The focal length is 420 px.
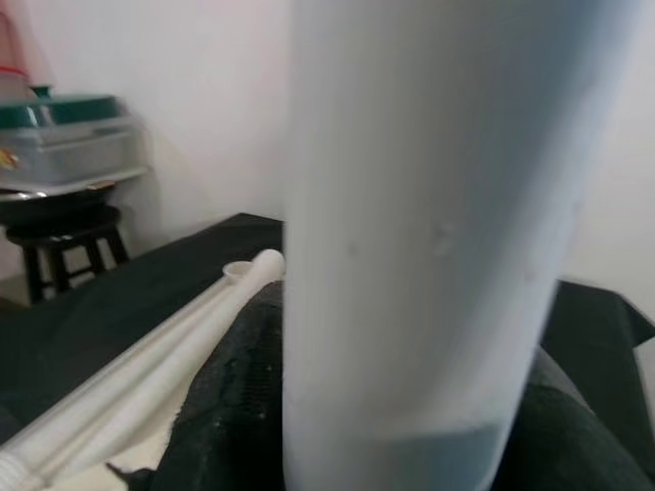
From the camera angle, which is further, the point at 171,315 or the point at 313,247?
the point at 171,315

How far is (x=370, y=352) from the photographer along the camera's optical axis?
0.204ft

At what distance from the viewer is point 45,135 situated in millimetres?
823

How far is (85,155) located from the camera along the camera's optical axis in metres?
0.895

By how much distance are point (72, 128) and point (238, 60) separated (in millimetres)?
383

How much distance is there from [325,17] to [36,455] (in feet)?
1.567

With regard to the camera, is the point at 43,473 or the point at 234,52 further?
the point at 234,52

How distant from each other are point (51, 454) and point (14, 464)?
31 mm

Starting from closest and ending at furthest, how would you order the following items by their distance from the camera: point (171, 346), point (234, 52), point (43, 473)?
point (43, 473)
point (171, 346)
point (234, 52)

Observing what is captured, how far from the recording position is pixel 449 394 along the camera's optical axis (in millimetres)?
65

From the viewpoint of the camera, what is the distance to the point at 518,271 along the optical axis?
0.061 meters

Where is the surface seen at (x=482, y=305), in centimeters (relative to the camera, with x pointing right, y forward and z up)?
(2.2, 6.1, -0.8)

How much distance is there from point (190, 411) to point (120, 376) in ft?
1.547

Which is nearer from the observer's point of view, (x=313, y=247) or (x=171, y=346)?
(x=313, y=247)

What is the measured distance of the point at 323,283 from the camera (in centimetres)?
6.3

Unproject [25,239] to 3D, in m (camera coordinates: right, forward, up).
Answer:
(-0.662, 0.870, 0.017)

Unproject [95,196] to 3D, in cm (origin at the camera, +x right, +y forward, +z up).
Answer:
(-54.4, 92.9, 11.5)

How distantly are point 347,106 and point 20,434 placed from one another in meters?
0.508

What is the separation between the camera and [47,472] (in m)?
0.356

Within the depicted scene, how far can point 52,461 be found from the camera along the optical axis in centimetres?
36.6

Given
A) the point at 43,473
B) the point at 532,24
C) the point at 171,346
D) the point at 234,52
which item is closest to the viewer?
the point at 532,24

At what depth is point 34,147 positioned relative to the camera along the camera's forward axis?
804 mm

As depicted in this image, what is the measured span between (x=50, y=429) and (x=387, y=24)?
498 millimetres
